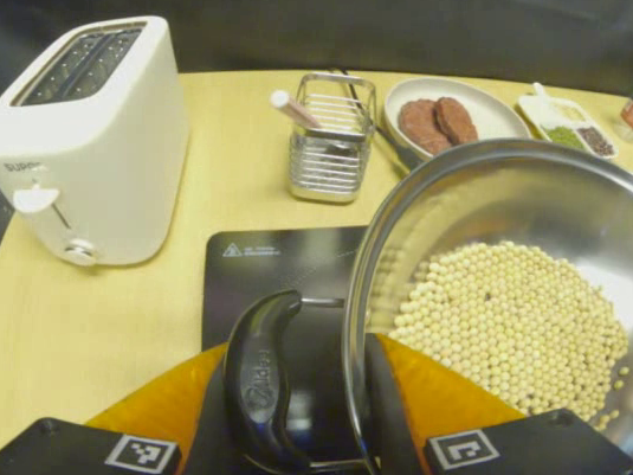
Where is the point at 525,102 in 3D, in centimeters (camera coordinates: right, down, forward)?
(36.6, -24.5, 53.9)

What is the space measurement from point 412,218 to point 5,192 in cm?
29.5

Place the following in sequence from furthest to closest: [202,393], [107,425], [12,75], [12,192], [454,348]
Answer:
1. [12,75]
2. [12,192]
3. [454,348]
4. [202,393]
5. [107,425]

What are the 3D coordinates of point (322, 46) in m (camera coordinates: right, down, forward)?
(0.012, -0.335, 0.521)

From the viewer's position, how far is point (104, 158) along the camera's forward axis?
0.226 meters

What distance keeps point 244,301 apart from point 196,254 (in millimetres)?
104

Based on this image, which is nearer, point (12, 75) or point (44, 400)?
point (44, 400)

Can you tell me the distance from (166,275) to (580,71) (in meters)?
0.842

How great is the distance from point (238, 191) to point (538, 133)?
0.466m

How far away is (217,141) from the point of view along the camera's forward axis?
0.451 metres

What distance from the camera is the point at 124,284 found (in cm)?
33.1

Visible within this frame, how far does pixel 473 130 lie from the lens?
47.6 centimetres

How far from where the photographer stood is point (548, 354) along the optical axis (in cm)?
20.0

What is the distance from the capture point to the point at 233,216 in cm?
38.9

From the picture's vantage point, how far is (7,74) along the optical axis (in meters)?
0.436

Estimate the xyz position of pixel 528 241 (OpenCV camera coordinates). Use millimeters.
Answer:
(156, 9, 250)

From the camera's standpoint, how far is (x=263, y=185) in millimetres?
417

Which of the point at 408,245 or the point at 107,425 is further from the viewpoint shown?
the point at 408,245

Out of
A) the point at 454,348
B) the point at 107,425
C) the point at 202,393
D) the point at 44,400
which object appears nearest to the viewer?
the point at 107,425

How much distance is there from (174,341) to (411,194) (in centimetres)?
24.7

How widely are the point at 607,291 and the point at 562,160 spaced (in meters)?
0.124

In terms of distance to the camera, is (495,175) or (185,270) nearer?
(495,175)

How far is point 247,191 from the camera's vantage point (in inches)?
16.11
